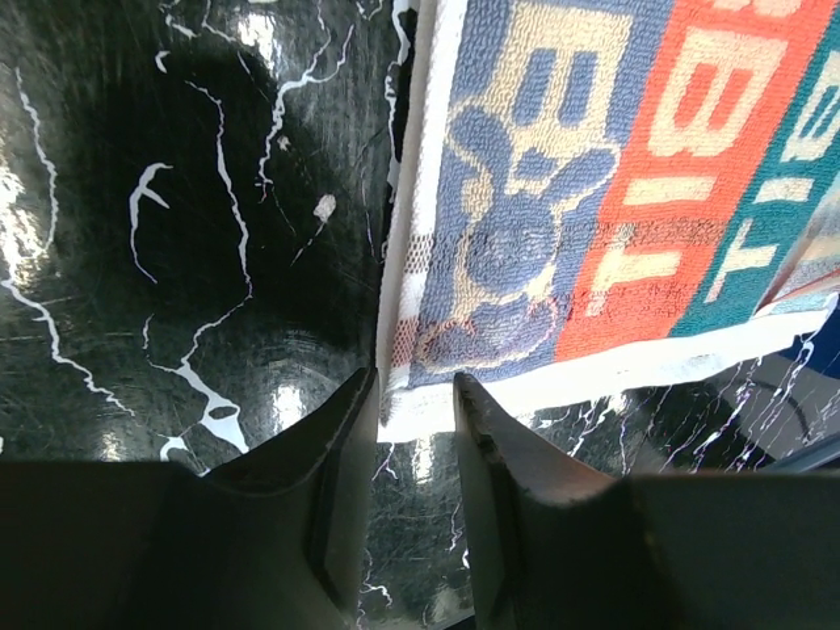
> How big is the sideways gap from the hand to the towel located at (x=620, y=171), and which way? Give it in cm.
6.0 centimetres to the right
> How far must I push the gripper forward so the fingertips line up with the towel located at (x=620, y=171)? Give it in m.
about 0.049 metres
